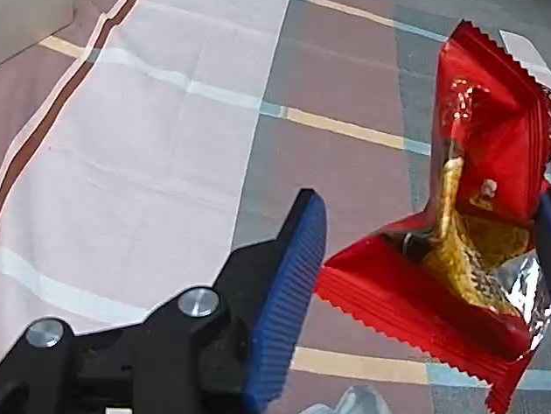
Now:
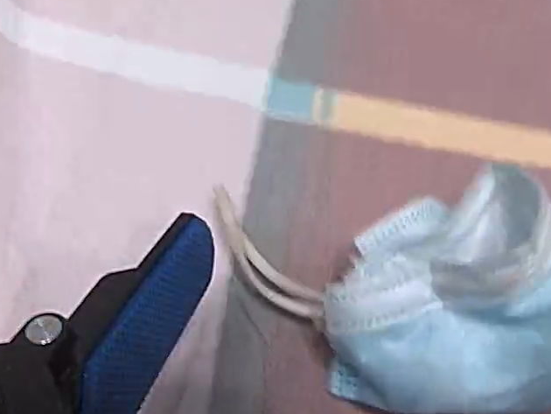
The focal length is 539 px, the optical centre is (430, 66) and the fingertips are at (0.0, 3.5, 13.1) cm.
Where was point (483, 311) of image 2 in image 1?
out of view
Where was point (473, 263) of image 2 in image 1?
out of view
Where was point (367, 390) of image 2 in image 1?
out of view
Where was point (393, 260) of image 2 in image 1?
out of view
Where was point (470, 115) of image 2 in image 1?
[344, 353]
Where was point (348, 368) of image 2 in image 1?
out of view
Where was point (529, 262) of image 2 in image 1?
out of view
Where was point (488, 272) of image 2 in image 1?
out of view
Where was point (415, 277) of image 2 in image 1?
out of view
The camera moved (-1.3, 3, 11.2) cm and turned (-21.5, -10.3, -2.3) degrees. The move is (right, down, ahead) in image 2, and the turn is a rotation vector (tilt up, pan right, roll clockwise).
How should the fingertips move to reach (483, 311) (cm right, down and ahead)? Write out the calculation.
Same point in image 1: out of view, so can't triangulate
Depth by eye ≈ 12.1 cm
Right of the camera ≈ 1.3 cm
Down from the camera ≈ 6.0 cm
Offset = (right, down, depth) - fingertips = (1.3, 6.0, 12.1) - (0.0, 3.5, 13.1) = (1.3, 2.5, -1.0) cm
Between the fingers? no
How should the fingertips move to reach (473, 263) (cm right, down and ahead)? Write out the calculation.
Same point in image 1: out of view, so can't triangulate
Depth by eye ≈ 12.7 cm
Right of the camera ≈ 1.1 cm
Down from the camera ≈ 4.9 cm
Offset = (right, down, depth) - fingertips = (1.1, 4.9, 12.7) - (0.0, 3.5, 13.1) = (1.1, 1.4, -0.4) cm
Between the fingers? maybe
